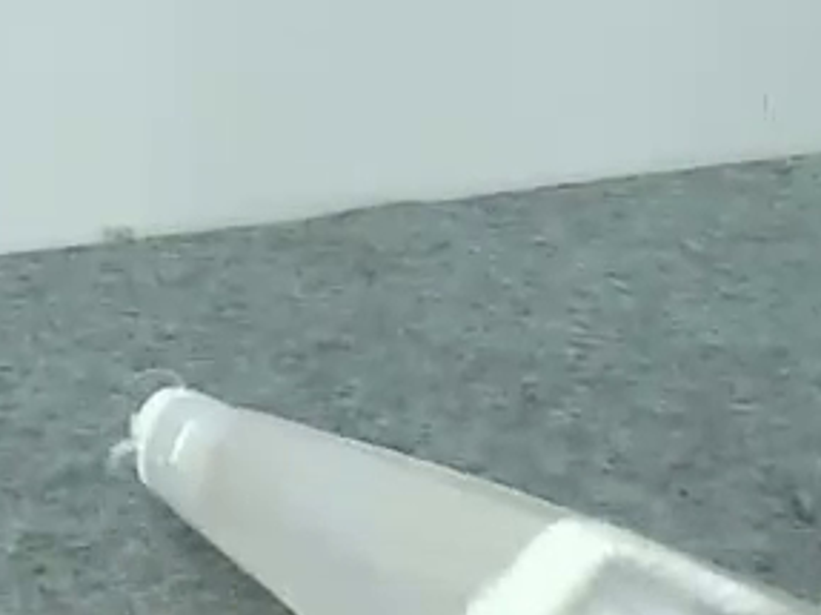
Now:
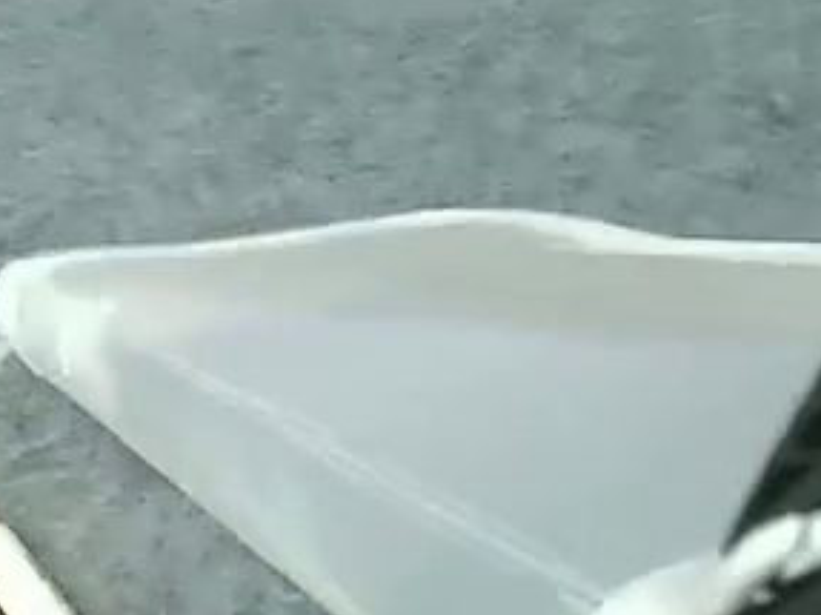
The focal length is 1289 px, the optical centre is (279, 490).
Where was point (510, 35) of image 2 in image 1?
[567, 384]
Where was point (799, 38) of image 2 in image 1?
out of view
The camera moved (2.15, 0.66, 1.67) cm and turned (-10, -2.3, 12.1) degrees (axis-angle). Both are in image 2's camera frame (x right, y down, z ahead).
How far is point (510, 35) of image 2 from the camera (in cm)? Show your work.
Match in image 1: (567, 384)
Lens distortion: small
Corrected for the turn = (567, 384) rotated by (10, 2.3, -12.1) degrees = (578, 84)
Disparity in x = 578 − 510 = 68 px
Pixels from centre = 578 − 279 = 299 px
Depth = (focal length × move right − pixels from centre × move ahead) / disparity = (1289 × 2.15 − 299 × 1.67) / 68 = (2771.35 − 499.33) / 68 = 2272.02 / 68 = 33.4 cm
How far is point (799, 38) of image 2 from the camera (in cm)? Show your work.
Match in image 1: out of view, so can't triangulate
Depth by eye ≈ 31.5 cm
